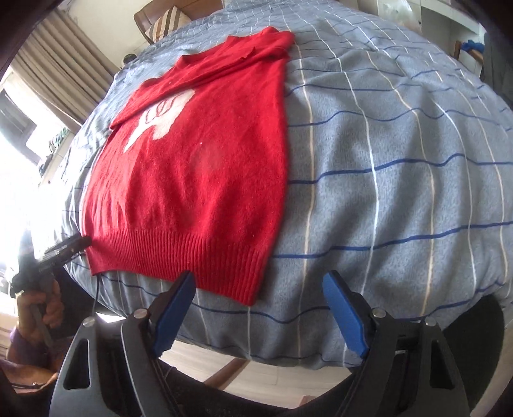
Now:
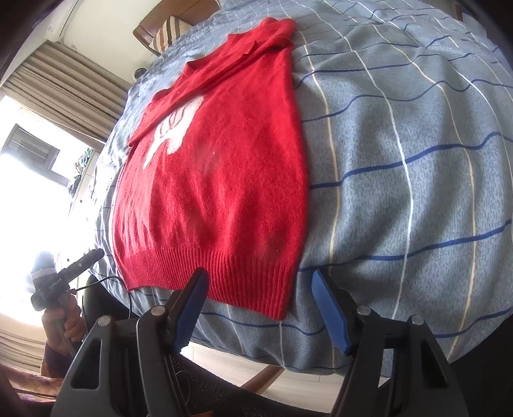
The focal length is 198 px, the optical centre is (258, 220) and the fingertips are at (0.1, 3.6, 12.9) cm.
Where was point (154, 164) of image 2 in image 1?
[137, 148]
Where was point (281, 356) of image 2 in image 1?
[248, 345]
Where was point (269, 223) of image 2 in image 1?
[248, 210]
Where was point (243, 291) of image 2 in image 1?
[216, 275]
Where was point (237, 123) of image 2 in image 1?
[227, 120]
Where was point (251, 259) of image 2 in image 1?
[227, 243]
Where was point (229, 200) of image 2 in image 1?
[212, 187]
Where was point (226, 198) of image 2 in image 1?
[209, 184]
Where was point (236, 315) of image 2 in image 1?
[205, 300]
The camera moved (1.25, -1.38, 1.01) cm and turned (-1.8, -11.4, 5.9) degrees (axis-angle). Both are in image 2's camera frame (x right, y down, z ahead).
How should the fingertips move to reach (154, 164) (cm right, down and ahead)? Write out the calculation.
Same point in image 1: (137, 148)
Lens distortion: too large to triangulate
Depth ≈ 22.1 cm
Right of the camera ≈ -13.3 cm
Down from the camera ≈ -7.2 cm
From the fingertips = (right, down, depth) - fingertips = (-13.3, -7.2, 22.1) - (0.1, 3.6, 12.9) = (-13.4, -10.8, 9.2) cm
Would closing now pinch that exact spot? no
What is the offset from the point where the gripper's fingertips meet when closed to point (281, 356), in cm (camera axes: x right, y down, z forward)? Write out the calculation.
Same point in image 1: (248, 345)
Lens distortion: too large to triangulate
Depth ≈ 14.3 cm
Right of the camera ≈ 2.0 cm
Down from the camera ≈ 11.9 cm
From the fingertips = (right, down, depth) - fingertips = (2.0, 11.9, 14.3) - (0.1, 3.6, 12.9) = (1.9, 8.3, 1.4) cm
Would closing now pinch that exact spot? no
